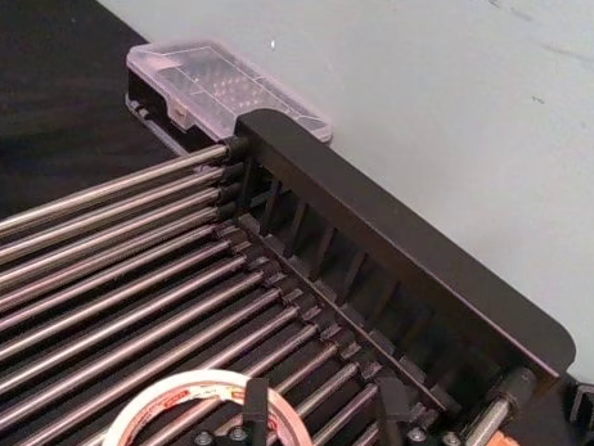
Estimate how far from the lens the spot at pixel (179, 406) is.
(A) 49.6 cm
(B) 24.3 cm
(B)
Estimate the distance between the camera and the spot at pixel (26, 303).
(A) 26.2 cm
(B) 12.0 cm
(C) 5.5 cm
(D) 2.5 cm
(A)
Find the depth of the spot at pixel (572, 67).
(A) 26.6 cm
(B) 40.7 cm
(A)
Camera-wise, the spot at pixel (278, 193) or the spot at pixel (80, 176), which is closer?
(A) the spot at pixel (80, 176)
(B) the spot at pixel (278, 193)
(B)
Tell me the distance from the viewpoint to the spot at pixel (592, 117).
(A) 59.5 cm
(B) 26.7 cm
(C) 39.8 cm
(B)
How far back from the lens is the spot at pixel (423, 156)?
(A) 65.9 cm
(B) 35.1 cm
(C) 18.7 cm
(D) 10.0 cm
(B)
